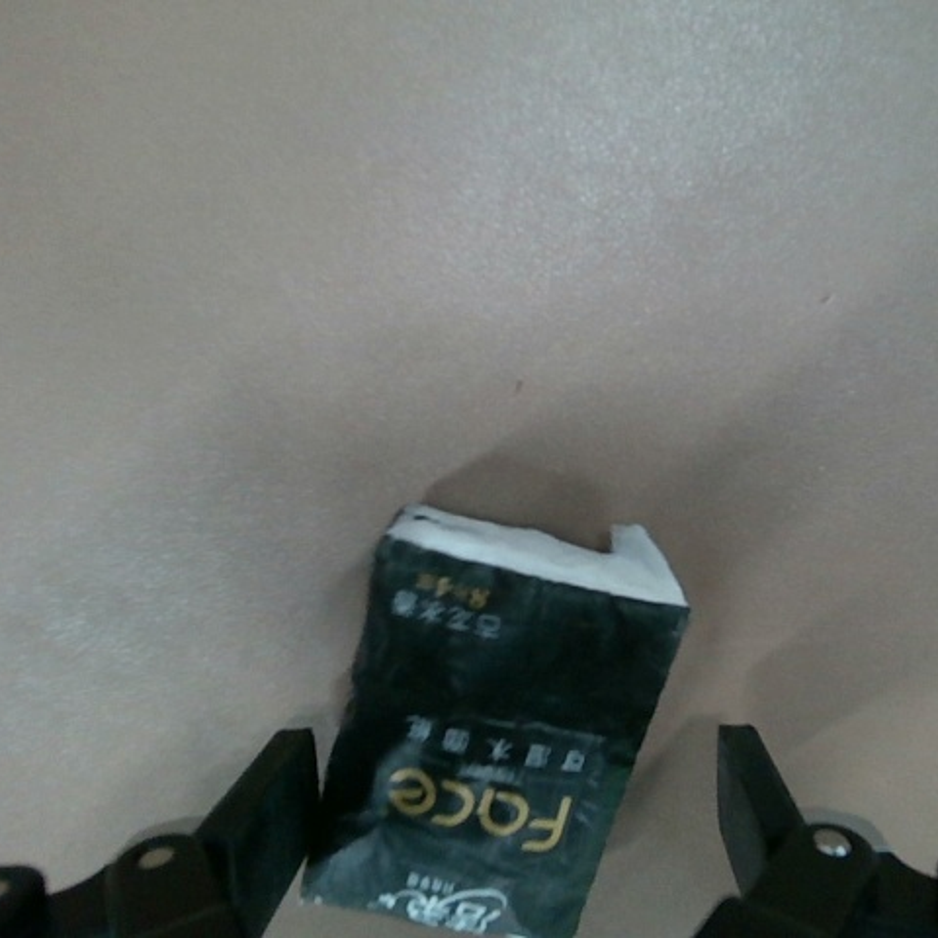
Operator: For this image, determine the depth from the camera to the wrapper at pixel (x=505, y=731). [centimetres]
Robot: 12.8
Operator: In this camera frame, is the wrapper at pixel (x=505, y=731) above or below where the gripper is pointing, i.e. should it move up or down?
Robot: up
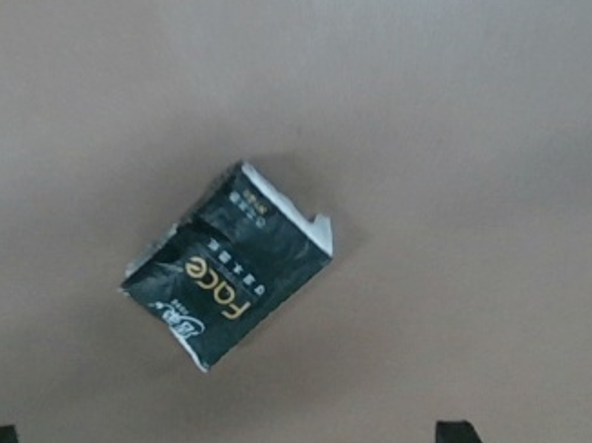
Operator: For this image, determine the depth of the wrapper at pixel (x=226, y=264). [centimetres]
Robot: 28.2
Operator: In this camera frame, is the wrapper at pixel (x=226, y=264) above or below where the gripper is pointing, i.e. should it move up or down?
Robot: up
